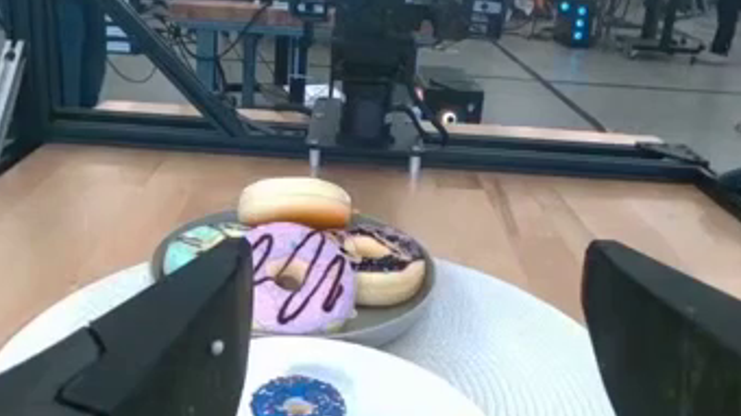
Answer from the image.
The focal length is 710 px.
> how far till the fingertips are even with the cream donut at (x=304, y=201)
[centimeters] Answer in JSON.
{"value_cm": 36.1}
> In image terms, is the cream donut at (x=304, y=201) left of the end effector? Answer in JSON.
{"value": true}
